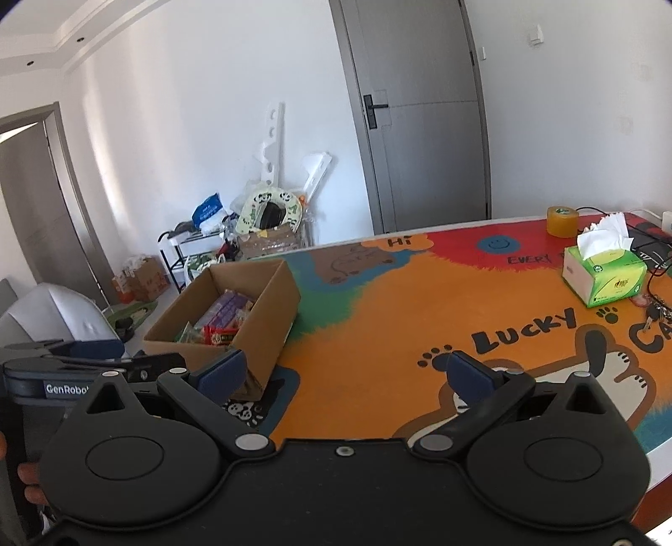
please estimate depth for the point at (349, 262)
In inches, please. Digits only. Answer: 25.5
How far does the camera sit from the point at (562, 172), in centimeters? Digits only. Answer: 103.0
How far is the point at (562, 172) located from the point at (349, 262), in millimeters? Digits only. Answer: 1061
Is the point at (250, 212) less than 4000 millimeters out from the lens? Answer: Yes.
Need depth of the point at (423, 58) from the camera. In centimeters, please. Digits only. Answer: 158.4
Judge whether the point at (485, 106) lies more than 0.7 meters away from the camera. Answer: Yes.
